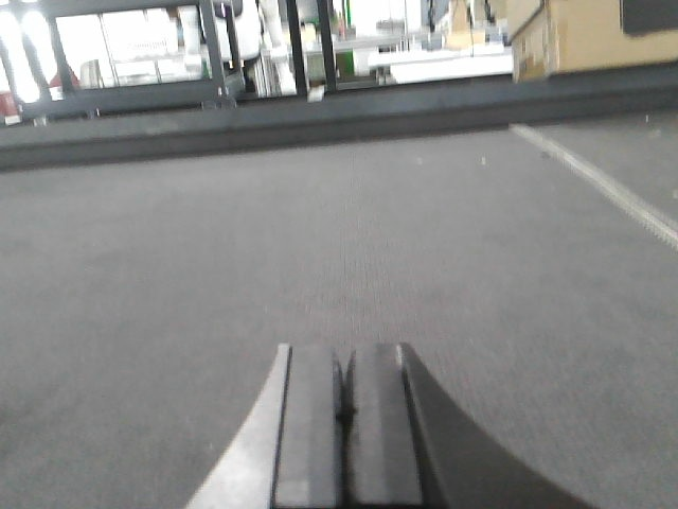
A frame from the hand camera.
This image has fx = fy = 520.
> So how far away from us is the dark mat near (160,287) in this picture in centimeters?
49.2
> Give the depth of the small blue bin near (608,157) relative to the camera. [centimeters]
no small blue bin in view
